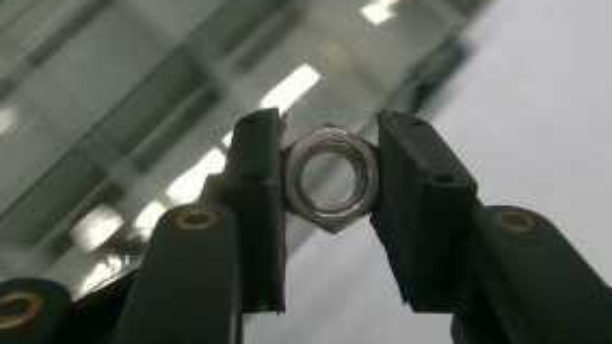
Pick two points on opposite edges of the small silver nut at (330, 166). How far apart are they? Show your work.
Actual size ~ 2.2 cm
Endpoints: (330, 126), (330, 230)
Size in the image = 230 - 126 = 104 px
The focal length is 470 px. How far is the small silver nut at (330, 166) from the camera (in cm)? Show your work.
Depth = focal length * actual size / size in the image = 470 * 2.2 / 104 = 9.9 cm
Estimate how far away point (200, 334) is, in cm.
5.7
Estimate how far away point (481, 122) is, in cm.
20.1
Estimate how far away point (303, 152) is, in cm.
9.8
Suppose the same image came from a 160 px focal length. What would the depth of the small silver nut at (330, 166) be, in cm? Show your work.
Depth = focal length * actual size / size in the image = 160 * 2.2 / 104 = 3.4 cm
